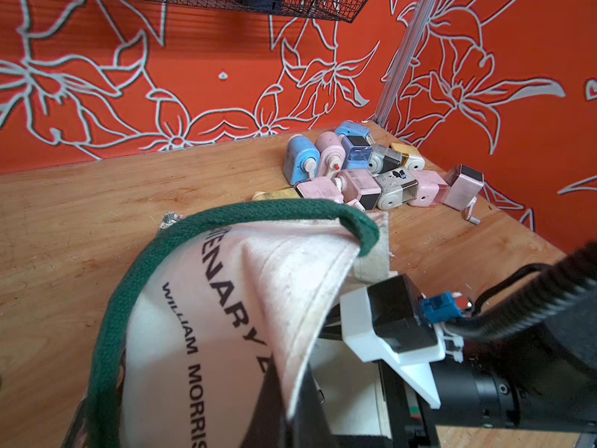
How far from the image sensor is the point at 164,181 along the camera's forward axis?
471mm

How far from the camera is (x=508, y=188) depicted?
26.87 inches

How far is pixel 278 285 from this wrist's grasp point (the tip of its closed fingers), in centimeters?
2.6

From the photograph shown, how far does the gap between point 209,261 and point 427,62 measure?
89.5 cm

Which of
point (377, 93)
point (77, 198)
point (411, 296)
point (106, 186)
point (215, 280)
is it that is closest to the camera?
point (215, 280)

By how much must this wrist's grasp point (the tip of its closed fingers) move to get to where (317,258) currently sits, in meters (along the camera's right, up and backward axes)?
(0.013, 0.035, -0.004)

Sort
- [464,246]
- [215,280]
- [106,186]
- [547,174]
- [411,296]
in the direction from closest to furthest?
[215,280], [411,296], [106,186], [464,246], [547,174]

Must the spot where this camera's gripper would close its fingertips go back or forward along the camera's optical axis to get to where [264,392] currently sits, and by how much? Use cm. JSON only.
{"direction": "back", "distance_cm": 2.0}

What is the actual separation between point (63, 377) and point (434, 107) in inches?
37.95

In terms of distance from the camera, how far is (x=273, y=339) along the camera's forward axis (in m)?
0.08

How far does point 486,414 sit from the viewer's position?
0.593 feet

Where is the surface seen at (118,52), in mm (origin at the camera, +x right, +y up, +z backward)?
(-317, 282, -411)

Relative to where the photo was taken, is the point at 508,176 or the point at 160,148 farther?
the point at 508,176

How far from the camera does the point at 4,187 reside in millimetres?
386

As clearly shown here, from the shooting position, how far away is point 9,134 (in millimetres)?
390

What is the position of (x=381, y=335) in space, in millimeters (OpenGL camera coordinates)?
(47, -60, -149)

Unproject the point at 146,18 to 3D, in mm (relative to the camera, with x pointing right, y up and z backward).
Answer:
(-264, 332, -407)

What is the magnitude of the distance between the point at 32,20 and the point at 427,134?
927 mm

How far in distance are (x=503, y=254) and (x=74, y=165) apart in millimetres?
847

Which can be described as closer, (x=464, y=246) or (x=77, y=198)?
(x=77, y=198)

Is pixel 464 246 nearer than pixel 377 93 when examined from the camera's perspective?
Yes

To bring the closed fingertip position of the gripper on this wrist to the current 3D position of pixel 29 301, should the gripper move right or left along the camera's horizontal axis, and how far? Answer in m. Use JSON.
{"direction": "left", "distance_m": 0.320}

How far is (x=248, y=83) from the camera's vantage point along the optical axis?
0.58 m

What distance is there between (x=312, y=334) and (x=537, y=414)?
193mm

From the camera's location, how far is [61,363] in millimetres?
254

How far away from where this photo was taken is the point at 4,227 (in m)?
0.34

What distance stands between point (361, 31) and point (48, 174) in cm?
77.7
